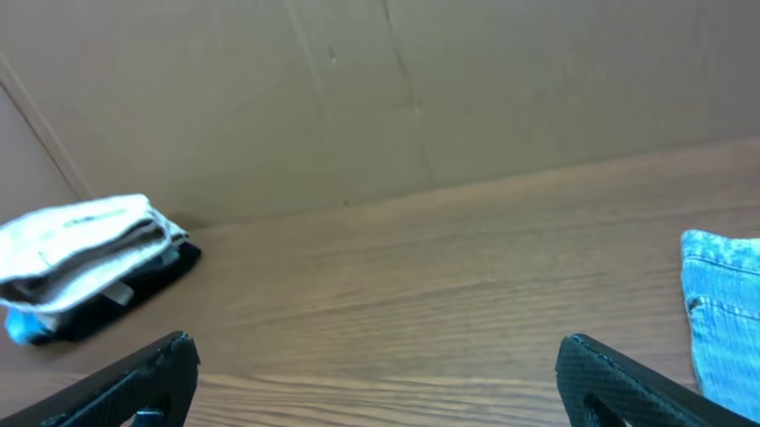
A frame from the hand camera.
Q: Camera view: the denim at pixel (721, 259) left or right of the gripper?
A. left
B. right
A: B
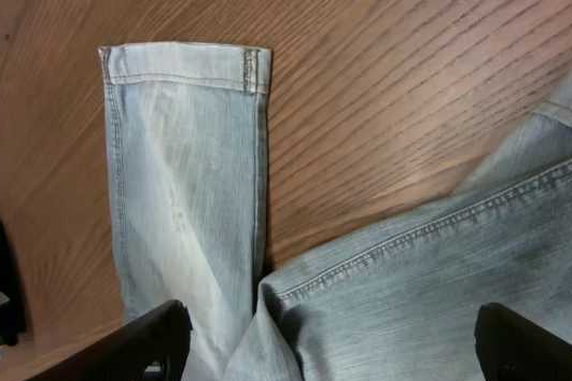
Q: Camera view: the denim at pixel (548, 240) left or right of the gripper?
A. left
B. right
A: B
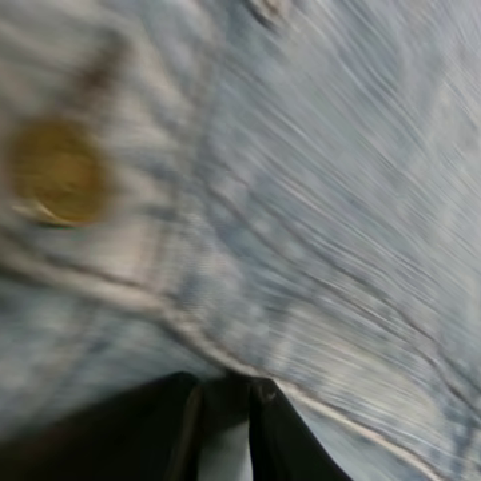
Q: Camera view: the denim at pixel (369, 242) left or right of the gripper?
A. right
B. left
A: A
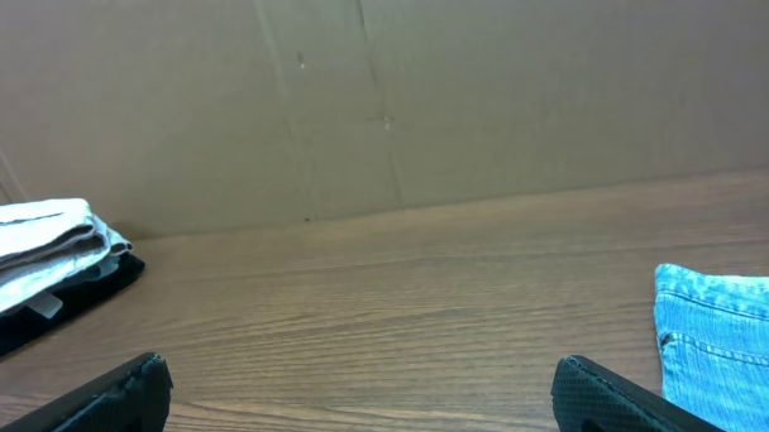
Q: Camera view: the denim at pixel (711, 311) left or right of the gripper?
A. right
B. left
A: A
